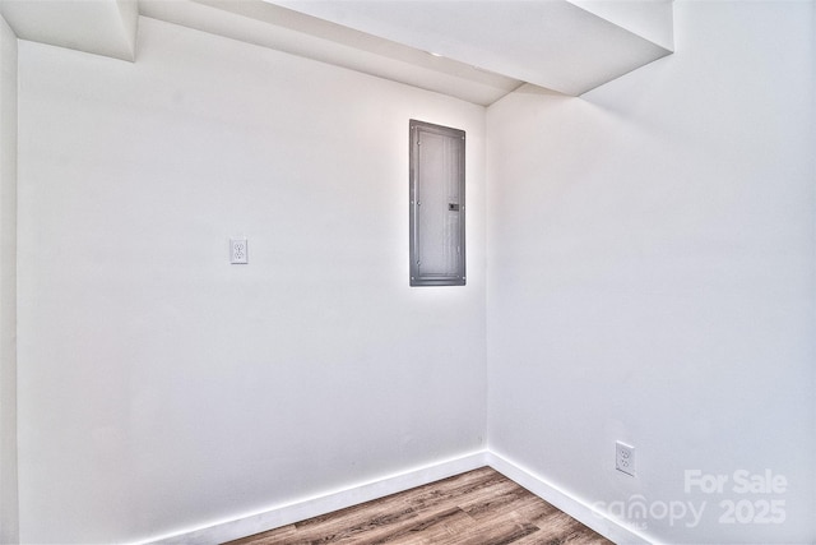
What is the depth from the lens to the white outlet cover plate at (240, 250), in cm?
173.6
